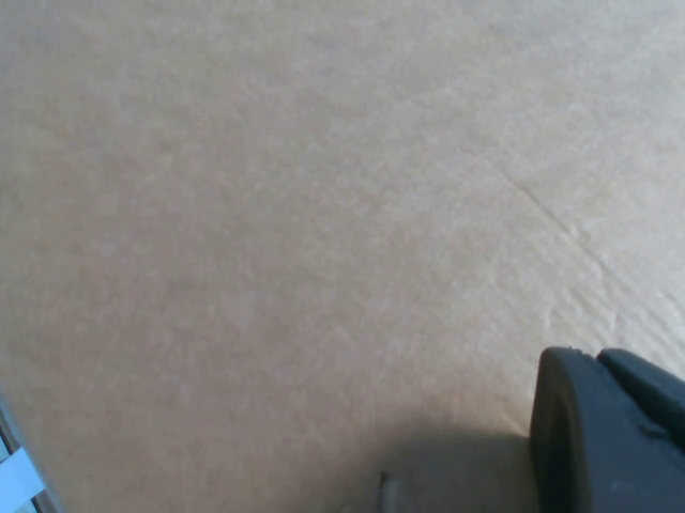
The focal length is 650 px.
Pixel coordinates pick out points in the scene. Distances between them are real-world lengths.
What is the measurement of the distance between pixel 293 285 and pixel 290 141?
0.146 ft

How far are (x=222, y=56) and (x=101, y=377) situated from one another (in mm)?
100

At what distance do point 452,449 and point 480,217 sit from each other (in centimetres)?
6.1

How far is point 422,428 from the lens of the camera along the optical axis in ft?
0.45

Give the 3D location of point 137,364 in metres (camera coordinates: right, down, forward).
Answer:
(-0.044, 0.022, 0.138)

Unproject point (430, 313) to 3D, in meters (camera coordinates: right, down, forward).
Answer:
(0.020, 0.012, 0.152)

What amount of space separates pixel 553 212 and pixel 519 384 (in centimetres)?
5.1

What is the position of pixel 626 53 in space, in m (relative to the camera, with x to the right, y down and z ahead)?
(0.089, -0.066, 0.207)

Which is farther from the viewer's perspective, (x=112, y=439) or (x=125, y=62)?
(x=125, y=62)

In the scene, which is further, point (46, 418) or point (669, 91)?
point (669, 91)

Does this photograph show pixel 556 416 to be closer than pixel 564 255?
Yes

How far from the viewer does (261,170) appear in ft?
0.55

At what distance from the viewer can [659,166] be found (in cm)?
18.3

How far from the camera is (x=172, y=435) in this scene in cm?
13.1

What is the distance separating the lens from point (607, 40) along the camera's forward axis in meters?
0.21

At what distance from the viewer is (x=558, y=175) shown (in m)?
0.18

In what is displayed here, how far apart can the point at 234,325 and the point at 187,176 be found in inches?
1.72

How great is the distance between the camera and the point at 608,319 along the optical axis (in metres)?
0.16

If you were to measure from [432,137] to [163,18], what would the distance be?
88 millimetres

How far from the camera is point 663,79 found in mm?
203

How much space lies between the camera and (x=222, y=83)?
0.600ft
